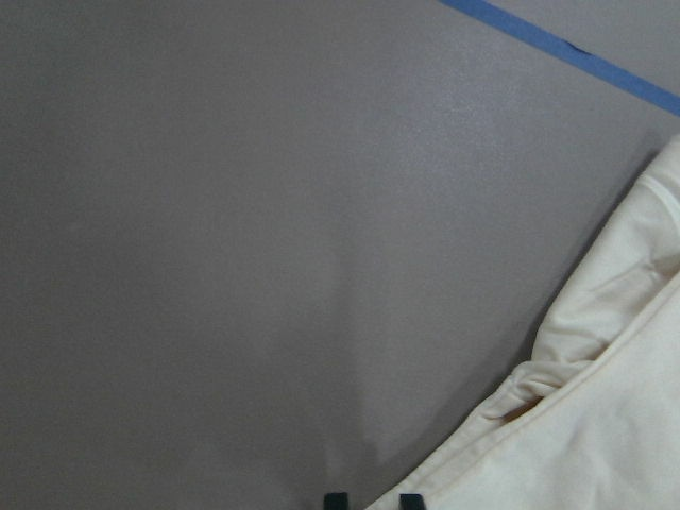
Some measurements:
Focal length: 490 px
Is the spot at pixel (661, 149) nearer the camera than the spot at pixel (554, 465), or is it the reverse?
[A] the spot at pixel (661, 149)
[B] the spot at pixel (554, 465)
[B]
If you measured straight from the spot at pixel (92, 164) to the spot at pixel (661, 149) with a ruler, what would you get?
[A] 10.6 cm
[B] 23.0 cm
[B]
Roughly how far is the spot at pixel (554, 465) from the spot at pixel (308, 142) in the actual scene?
[A] 26.2 cm
[B] 14.8 cm
[C] 82.7 cm
[D] 46.6 cm
[B]
How far does the spot at pixel (227, 429) lie from the point of view of this shot?
[A] 32.6 cm
[B] 15.6 cm
[B]
